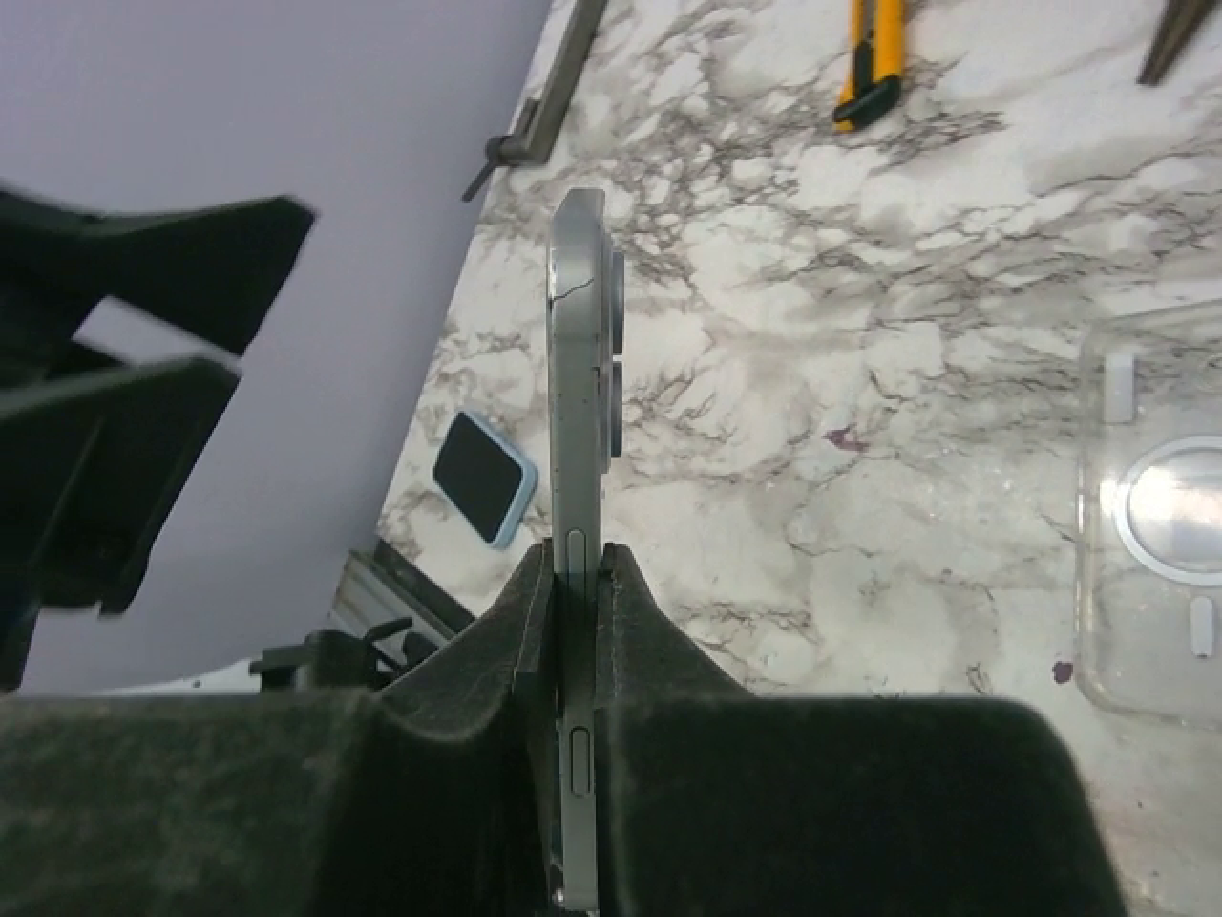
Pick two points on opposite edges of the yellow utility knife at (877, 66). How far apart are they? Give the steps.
Real size ≈ 2.8 cm
Edges: (851, 62), (900, 70)
Size in pixels = sqrt((900 - 851)^2 + (70 - 62)^2) = 50 px
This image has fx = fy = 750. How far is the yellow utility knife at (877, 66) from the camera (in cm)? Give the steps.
Depth = focal length * real size / size in pixels = 750 * 2.8 / 50 = 42.0 cm
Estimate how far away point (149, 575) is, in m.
0.71
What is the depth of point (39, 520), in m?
0.20
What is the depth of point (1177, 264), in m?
0.29
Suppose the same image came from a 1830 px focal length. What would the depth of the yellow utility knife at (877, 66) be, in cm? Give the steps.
Depth = focal length * real size / size in pixels = 1830 * 2.8 / 50 = 102.5 cm
